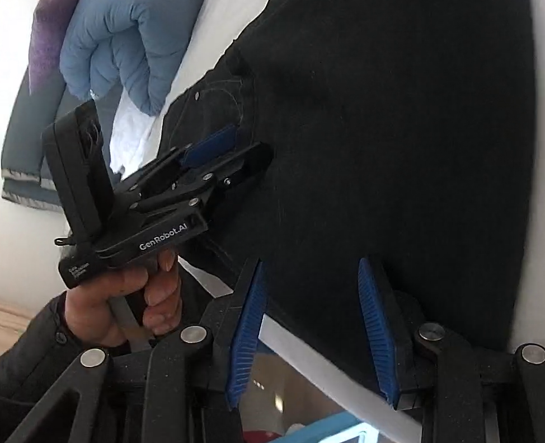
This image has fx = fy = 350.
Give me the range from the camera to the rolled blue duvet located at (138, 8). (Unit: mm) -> The depth is 720 millimetres.
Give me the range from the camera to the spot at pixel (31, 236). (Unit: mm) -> The depth is 1543 millimetres.
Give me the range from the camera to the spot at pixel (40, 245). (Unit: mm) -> The depth is 1571 millimetres.
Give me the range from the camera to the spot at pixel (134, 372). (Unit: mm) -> The depth is 74 millimetres.
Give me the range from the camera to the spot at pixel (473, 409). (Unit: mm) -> The depth is 54 millimetres.
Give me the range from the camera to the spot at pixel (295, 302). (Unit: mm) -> The depth is 167 millimetres.
